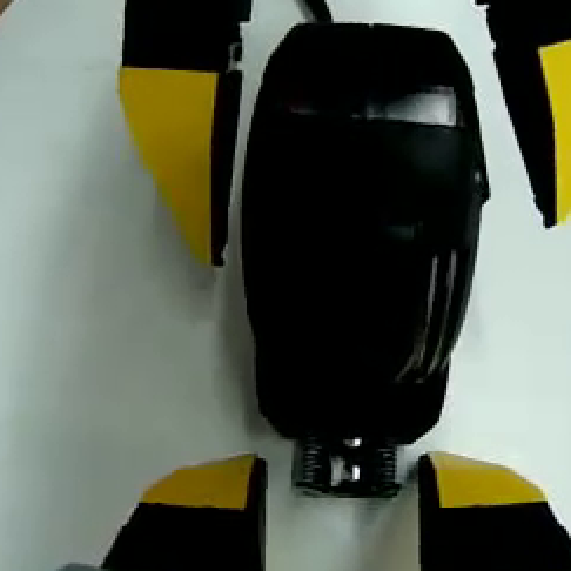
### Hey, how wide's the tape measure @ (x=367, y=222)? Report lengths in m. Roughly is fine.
About 0.04 m.

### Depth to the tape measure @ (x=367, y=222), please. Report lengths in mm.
About 83 mm.

